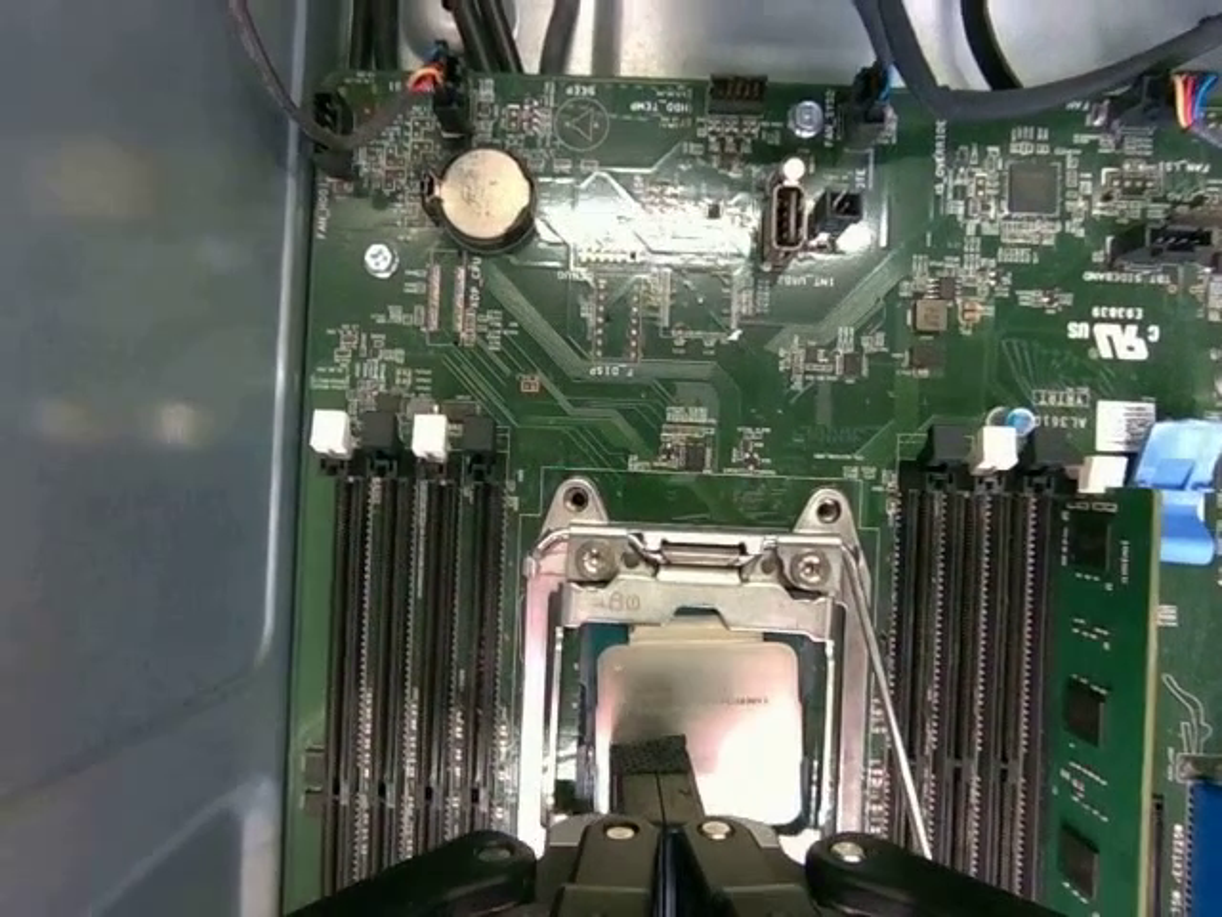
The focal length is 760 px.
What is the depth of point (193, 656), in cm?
13.5
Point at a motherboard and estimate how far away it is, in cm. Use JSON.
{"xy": [745, 402], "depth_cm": 16.9}
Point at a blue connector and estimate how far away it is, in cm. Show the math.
Position in the image: (1180, 453)
Edge pixels: (1172, 561), (1180, 420)
Size in the image = √((1180 - 1172)² + (561 - 420)²) = 141 px
Real size ≈ 3.0 cm
Depth = focal length · real size / size in the image = 760 · 3.0 / 141 = 16.2 cm
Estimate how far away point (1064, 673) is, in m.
0.157
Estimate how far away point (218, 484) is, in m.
0.142
